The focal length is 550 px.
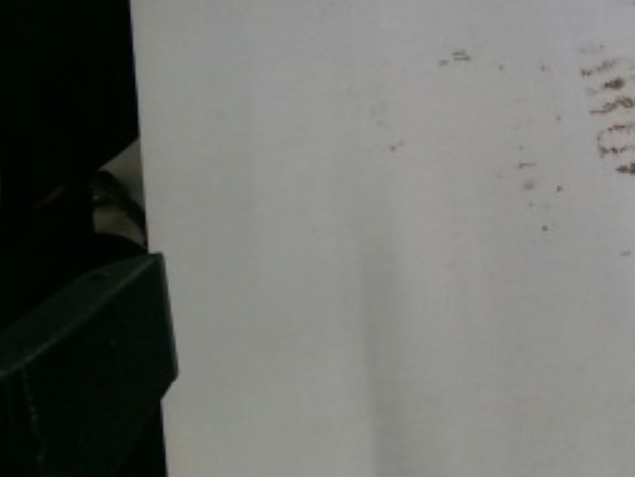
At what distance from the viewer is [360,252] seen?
0.26 metres

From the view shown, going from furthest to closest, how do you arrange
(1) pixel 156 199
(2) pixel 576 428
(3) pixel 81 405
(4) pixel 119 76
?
1. (4) pixel 119 76
2. (1) pixel 156 199
3. (2) pixel 576 428
4. (3) pixel 81 405

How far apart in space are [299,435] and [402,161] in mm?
136

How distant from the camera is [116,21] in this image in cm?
41.4

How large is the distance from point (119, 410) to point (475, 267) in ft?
0.65

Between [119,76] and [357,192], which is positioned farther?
[119,76]

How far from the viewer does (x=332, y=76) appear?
27.3cm

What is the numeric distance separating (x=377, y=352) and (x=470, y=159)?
0.10 m

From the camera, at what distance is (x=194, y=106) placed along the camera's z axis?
276 millimetres

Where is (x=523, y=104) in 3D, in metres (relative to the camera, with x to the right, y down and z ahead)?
(0.103, -0.067, 0.262)

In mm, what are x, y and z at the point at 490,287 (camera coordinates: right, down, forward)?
(82, 23, 248)

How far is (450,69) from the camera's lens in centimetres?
26.9

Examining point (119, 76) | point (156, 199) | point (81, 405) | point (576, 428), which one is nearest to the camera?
point (81, 405)

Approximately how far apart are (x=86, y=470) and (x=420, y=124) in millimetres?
224

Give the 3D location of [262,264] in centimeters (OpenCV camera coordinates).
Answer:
(-2.5, 1.2, 26.0)

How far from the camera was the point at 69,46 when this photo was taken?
40.8 cm

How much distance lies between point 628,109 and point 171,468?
0.28 m

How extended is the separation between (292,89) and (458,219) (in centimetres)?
10.4

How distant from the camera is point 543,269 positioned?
0.812 ft

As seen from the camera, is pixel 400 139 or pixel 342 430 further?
pixel 400 139

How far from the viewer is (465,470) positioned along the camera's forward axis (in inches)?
9.27

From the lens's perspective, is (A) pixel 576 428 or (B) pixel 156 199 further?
(B) pixel 156 199

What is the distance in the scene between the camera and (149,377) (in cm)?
8.8
